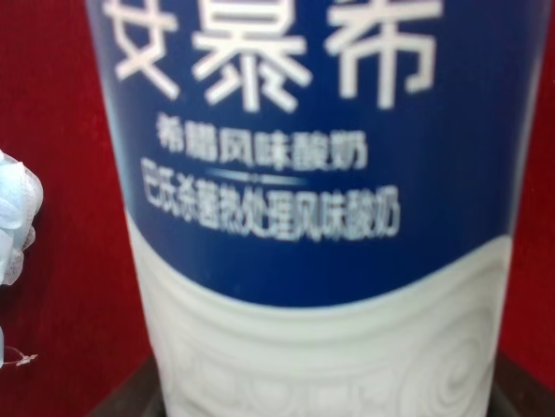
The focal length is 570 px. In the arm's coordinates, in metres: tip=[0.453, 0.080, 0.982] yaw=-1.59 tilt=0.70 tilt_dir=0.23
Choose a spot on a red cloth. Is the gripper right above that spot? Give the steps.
Red cloth: pixel (71, 312)
Where the gripper would land: (319, 358)
Gap right in the image: about -0.208 m
Gap up in the image: about 0.042 m
Image right, in the arm's axes = (cos(yaw), sin(yaw)) = (cos(-1.59), sin(-1.59)) = (-0.019, -1.000)
Image up, in the arm's axes = (-sin(yaw), cos(yaw)) = (1.000, -0.019)
Move = gap right * image right + gap up * image up = -0.208 * (-0.019, -1.000) + 0.042 * (1.000, -0.019) = (0.046, 0.207) m
Goal = tip + move = (0.453, 0.080) + (0.046, 0.207) = (0.499, 0.287) m
Length of the move = sqrt(0.046^2 + 0.207^2) = 0.212 m
Lined up (within 0.02 m)? 0.212 >= 0.02, so no
